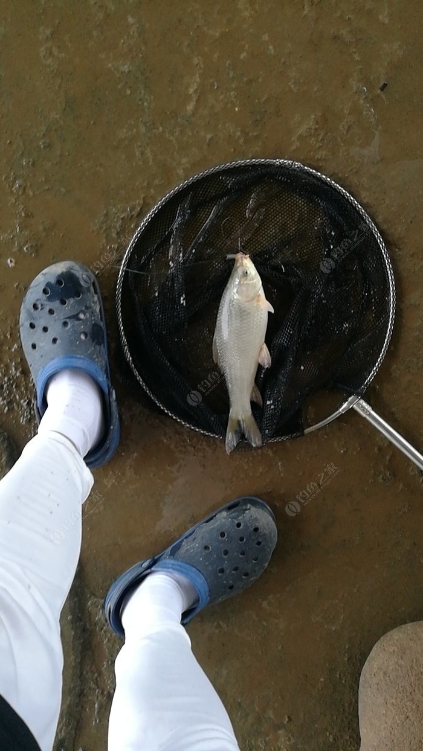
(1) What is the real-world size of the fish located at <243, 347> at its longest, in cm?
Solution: 25.6
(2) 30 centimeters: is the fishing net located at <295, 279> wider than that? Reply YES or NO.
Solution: YES
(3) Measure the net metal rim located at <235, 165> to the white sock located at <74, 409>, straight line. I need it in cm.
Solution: 38.6
